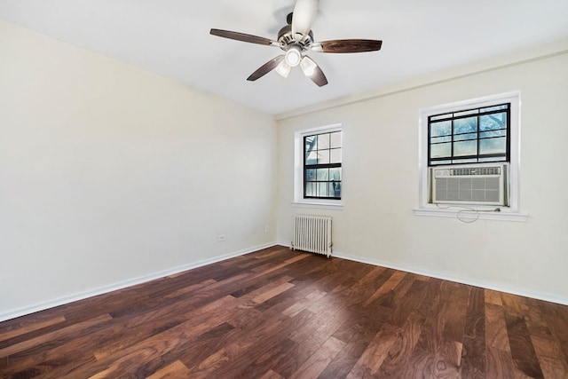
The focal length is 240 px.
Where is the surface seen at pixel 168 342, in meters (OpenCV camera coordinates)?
(-0.85, 1.12, 1.75)

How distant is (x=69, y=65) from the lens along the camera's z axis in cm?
231

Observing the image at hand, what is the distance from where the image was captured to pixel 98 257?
8.24 ft

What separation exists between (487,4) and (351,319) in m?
2.71

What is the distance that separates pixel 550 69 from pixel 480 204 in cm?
146

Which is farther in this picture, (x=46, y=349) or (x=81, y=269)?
(x=81, y=269)

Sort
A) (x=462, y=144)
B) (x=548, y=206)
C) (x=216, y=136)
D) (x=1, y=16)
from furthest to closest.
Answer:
(x=216, y=136)
(x=462, y=144)
(x=548, y=206)
(x=1, y=16)

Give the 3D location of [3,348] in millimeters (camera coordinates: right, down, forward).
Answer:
(-1963, 1114, 1672)

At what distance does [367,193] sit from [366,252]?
2.87ft

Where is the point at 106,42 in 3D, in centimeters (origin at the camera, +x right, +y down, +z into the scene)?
(-170, -141, 229)

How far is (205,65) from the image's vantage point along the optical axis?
2699mm

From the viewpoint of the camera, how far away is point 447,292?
2543 millimetres

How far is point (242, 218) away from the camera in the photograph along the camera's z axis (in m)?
3.98

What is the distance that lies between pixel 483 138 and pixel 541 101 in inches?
21.7

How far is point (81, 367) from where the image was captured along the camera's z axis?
58.9 inches

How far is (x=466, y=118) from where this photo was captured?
2.90 metres

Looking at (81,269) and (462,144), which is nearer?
(81,269)

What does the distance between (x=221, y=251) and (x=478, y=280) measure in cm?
331

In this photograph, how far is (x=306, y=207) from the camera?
13.9 feet

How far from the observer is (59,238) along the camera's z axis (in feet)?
7.48

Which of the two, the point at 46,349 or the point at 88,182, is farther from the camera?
the point at 88,182

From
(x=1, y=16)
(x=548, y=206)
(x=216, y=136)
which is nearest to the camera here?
(x=1, y=16)

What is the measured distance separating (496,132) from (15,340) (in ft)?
15.9
